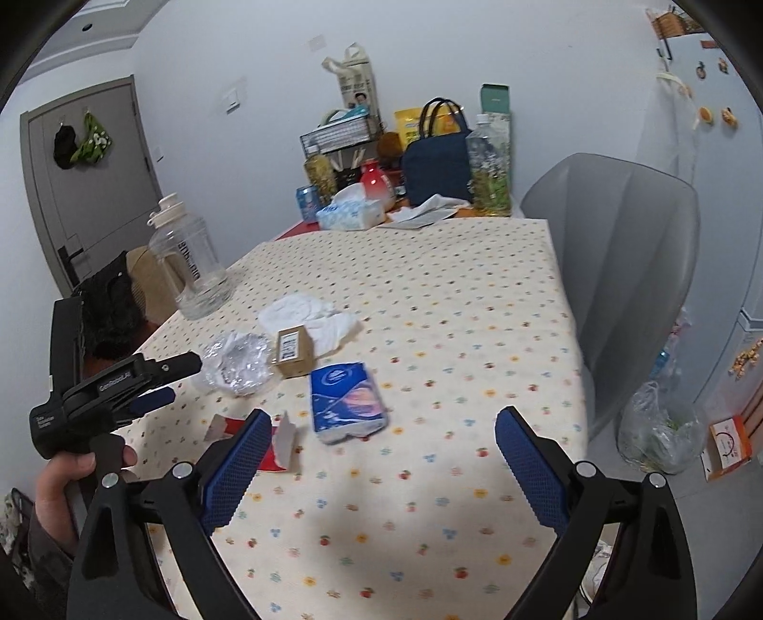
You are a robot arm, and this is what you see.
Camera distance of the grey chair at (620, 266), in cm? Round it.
44 centimeters
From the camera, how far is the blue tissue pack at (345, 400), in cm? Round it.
22 centimeters
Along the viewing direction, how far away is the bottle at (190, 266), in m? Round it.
0.42 meters
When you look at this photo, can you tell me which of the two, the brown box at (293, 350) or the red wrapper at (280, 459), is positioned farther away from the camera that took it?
The brown box
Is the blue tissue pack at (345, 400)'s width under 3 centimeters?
No
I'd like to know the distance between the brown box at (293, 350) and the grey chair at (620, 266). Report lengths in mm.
605 millimeters
